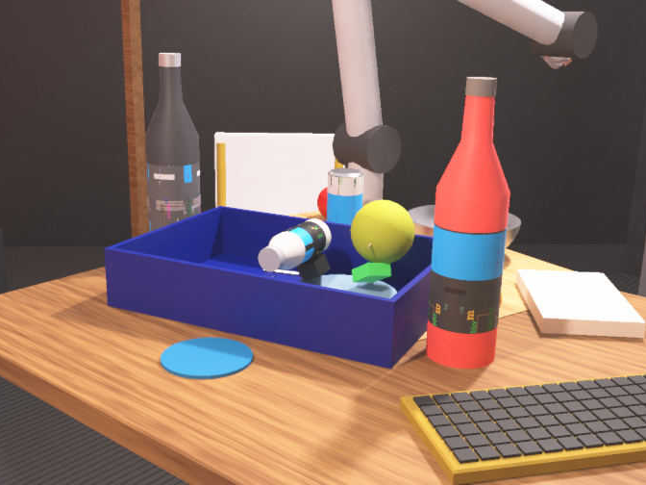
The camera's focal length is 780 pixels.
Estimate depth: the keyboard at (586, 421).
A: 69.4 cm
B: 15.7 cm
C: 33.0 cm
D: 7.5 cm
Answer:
A
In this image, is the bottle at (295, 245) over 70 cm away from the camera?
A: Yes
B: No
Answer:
A
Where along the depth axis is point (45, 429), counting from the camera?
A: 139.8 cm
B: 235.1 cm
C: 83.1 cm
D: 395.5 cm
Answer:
B
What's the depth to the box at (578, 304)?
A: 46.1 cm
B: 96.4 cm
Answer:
B
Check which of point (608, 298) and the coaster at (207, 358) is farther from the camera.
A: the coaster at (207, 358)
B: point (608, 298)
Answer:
B
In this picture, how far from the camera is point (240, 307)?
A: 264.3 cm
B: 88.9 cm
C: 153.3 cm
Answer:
B
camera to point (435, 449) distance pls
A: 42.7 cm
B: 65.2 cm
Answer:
B
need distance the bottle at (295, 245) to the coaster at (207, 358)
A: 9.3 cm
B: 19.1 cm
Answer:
B
